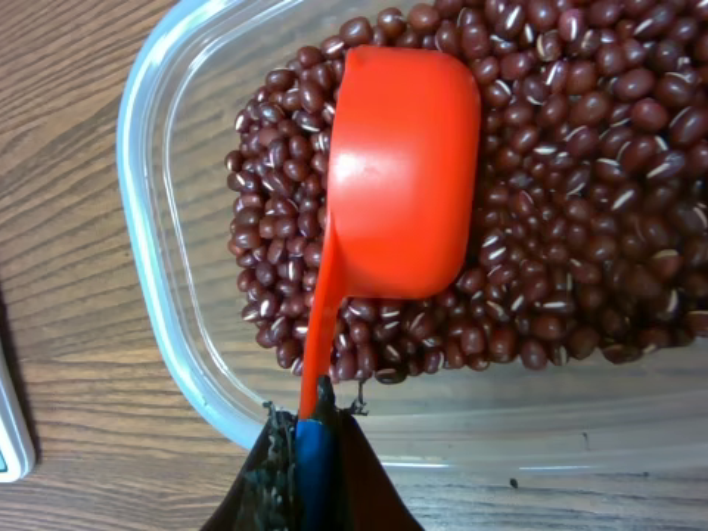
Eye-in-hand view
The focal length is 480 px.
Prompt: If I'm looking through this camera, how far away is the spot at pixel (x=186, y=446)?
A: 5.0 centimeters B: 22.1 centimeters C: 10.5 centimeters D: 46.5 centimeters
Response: B

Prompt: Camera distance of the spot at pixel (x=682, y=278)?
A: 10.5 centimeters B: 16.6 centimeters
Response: A

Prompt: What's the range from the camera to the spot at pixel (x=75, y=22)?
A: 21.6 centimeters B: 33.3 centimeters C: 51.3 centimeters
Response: A

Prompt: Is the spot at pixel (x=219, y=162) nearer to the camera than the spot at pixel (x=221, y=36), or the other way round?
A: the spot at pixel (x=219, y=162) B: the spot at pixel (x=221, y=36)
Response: B

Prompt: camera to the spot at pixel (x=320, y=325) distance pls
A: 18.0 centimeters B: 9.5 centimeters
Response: B

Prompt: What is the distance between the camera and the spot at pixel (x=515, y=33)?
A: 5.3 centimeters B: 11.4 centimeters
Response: B

